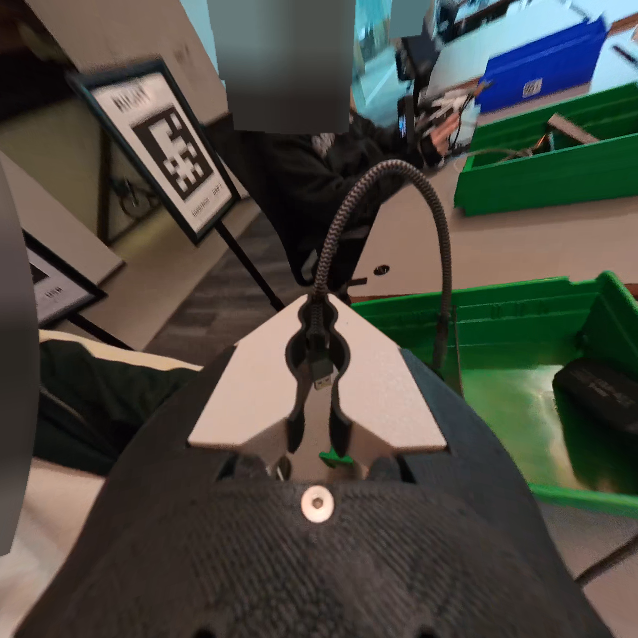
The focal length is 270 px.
(1) What distance is the spot at pixel (52,235) from the camera at?
Solution: Looks like 142.7in.
(2) I want to know how far the spot at pixel (580,8) is from the camera.
Solution: Roughly 45.3in from the viewpoint.
(3) Tell me how far it is between the spot at pixel (548,20) and the spot at pixel (580,8).
Solution: Around 4.6in, point to point.
(4) So which is further, the spot at pixel (610,145) or the spot at pixel (57,506)?
Solution: That would be the spot at pixel (610,145).
(5) What distance is the spot at pixel (548,20) from the camera at?
Solution: I'd estimate 48.7in.
